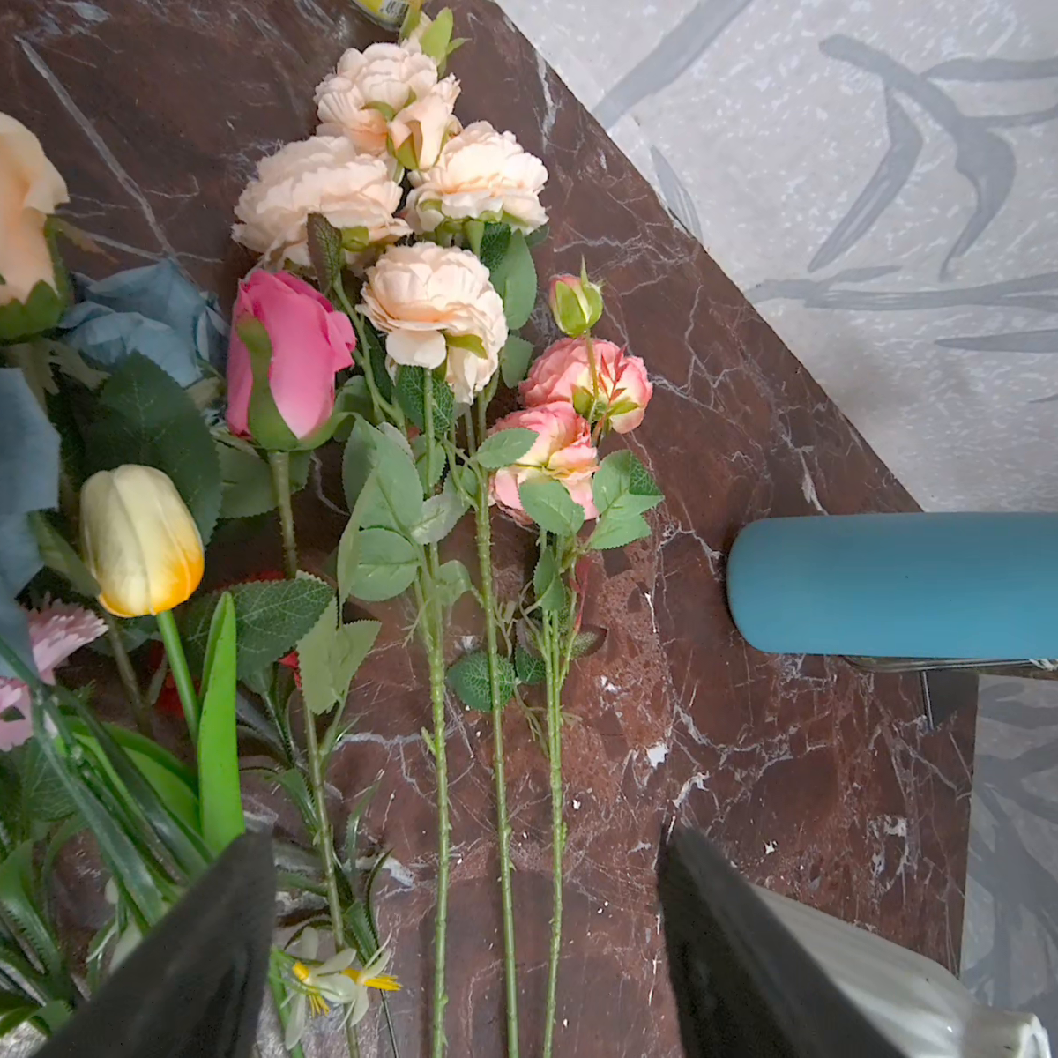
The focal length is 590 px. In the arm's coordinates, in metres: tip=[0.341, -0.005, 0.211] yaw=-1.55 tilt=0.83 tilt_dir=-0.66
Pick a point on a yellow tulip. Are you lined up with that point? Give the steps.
Yellow tulip: pixel (145, 560)
Spot straight below the gripper: (246, 729)
Gap right in the picture ~ -0.037 m
Gap up in the picture ~ 0.053 m
Picture right, in the arm's axes = (cos(yaw), sin(yaw)) = (cos(-1.55), sin(-1.55)) = (0.021, -1.000)
Picture up, in the arm's axes = (-sin(yaw), cos(yaw)) = (1.000, 0.021)
Move = gap right * picture right + gap up * picture up = -0.037 * (0.021, -1.000) + 0.053 * (1.000, 0.021) = (0.052, 0.038) m
Goal = tip + move = (0.341, -0.005) + (0.052, 0.038) = (0.393, 0.033) m
Distance to move = sqrt(0.052**2 + 0.038**2) = 0.064 m
Lined up (within 0.02 m)? 0.064 >= 0.02, so no
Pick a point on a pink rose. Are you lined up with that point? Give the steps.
Pink rose: pixel (309, 332)
Spot straight below the gripper: (246, 729)
Gap right in the picture ~ 0.008 m
Gap up in the picture ~ 0.129 m
Picture right, in the arm's axes = (cos(yaw), sin(yaw)) = (cos(-1.55), sin(-1.55)) = (0.021, -1.000)
Picture up, in the arm's axes = (-sin(yaw), cos(yaw)) = (1.000, 0.021)
Move = gap right * picture right + gap up * picture up = 0.008 * (0.021, -1.000) + 0.129 * (1.000, 0.021) = (0.129, -0.005) m
Goal = tip + move = (0.341, -0.005) + (0.129, -0.005) = (0.470, -0.010) m
Distance to move = sqrt(0.129**2 + (-0.005)**2) = 0.129 m
Lined up (within 0.02 m)? 0.129 >= 0.02, so no
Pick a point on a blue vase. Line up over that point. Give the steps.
Blue vase: pixel (880, 585)
Spot straight below the gripper: (246, 729)
Gap right in the picture ~ 0.371 m
Gap up in the picture ~ 0.053 m
Picture right, in the arm's axes = (cos(yaw), sin(yaw)) = (cos(-1.55), sin(-1.55)) = (0.021, -1.000)
Picture up, in the arm's axes = (-sin(yaw), cos(yaw)) = (1.000, 0.021)
Move = gap right * picture right + gap up * picture up = 0.371 * (0.021, -1.000) + 0.053 * (1.000, 0.021) = (0.061, -0.370) m
Goal = tip + move = (0.341, -0.005) + (0.061, -0.370) = (0.402, -0.375) m
Distance to move = sqrt(0.061**2 + (-0.370)**2) = 0.375 m
Lined up already (within 0.02 m)? 0.375 >= 0.02, so no
